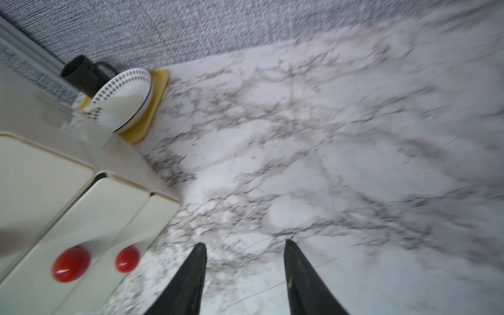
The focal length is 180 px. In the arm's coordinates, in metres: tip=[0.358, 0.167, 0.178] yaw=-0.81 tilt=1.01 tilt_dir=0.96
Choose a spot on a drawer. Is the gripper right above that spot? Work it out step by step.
Drawer: pixel (93, 221)
Going straight down, the gripper lands at: (282, 257)
Offset right in the image ≈ -0.191 m
Offset up in the image ≈ 0.029 m
Image right, in the arm's axes = (cos(yaw), sin(yaw)) = (cos(-0.81), sin(-0.81)) = (0.689, -0.724)
Image up, in the arm's axes = (-sin(yaw), cos(yaw)) = (0.724, 0.689)
Move = offset right · image right + offset up · image up = -0.191 · (0.689, -0.724) + 0.029 · (0.724, 0.689) = (-0.111, 0.158) m
Goal = tip + move = (0.358, 0.167) + (-0.111, 0.158) = (0.247, 0.325) m
Distance to move = √((-0.111)² + 0.158²) = 0.193 m
Lined up (within 0.02 m)? 0.193 ≥ 0.02, so no
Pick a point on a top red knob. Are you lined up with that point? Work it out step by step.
Top red knob: pixel (71, 265)
Going straight down, the gripper lands at: (282, 257)
Offset right in the image ≈ -0.201 m
Offset up in the image ≈ -0.010 m
Image right, in the arm's axes = (cos(yaw), sin(yaw)) = (cos(-0.81), sin(-0.81)) = (0.689, -0.724)
Image up, in the arm's axes = (-sin(yaw), cos(yaw)) = (0.724, 0.689)
Move = offset right · image right + offset up · image up = -0.201 · (0.689, -0.724) + (-0.010) · (0.724, 0.689) = (-0.146, 0.139) m
Goal = tip + move = (0.358, 0.167) + (-0.146, 0.139) = (0.212, 0.306) m
Distance to move = √((-0.146)² + 0.139²) = 0.202 m
Lined up (within 0.02 m)? 0.202 ≥ 0.02, so no
